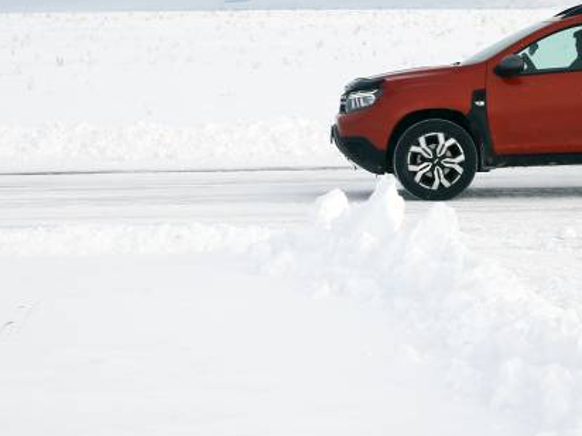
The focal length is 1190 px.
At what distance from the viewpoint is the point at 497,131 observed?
11.4 m

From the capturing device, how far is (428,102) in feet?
37.7

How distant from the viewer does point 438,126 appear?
11.6 metres

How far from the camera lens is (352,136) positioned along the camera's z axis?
38.5ft

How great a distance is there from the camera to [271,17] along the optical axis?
186 ft

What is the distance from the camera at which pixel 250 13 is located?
2401 inches

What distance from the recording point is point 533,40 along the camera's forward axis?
11.4 meters

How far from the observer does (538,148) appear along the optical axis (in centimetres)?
1146

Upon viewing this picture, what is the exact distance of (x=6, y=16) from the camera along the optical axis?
61045 mm
